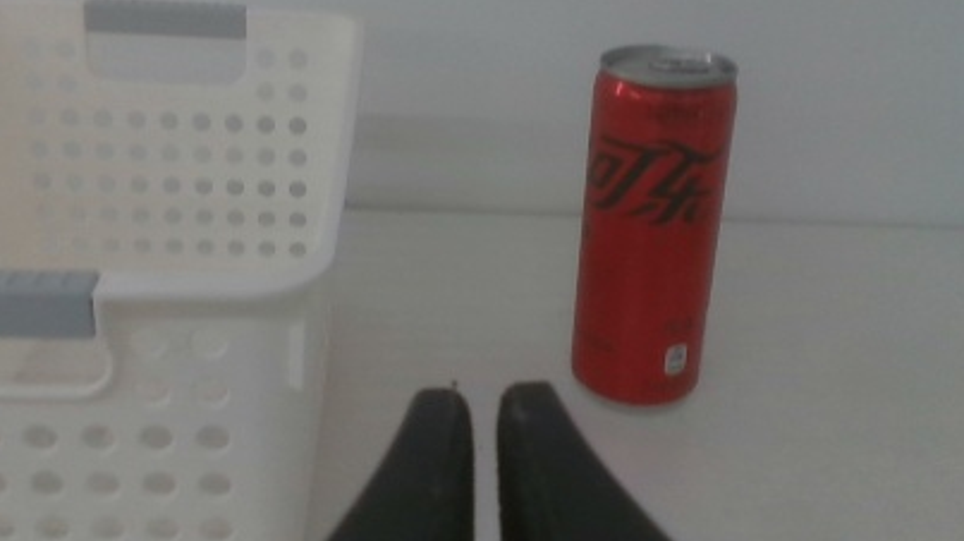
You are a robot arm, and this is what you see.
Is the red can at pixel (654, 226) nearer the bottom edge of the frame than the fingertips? No.
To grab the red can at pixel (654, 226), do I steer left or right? Right.
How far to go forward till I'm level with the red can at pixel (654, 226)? About 29 centimeters.
